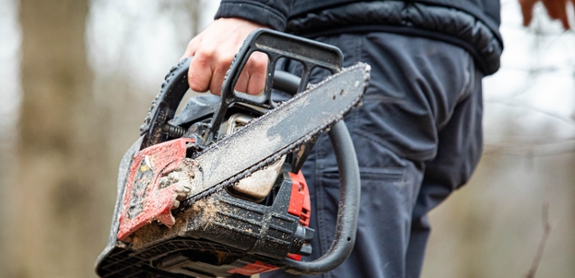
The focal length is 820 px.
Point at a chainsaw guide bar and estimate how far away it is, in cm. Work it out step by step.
Position in the image: (277, 132)
Endpoints: (181, 206), (369, 69)
Size in pixels = √((369 − 181)² + (206 − 69)²) = 233 px
Physical size ≈ 25.0 cm
Depth = focal length × physical size / size in pixels = 820 × 25.0 / 233 = 88.0 cm
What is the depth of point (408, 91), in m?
1.10
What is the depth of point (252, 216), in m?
0.92
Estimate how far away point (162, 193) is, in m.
0.93
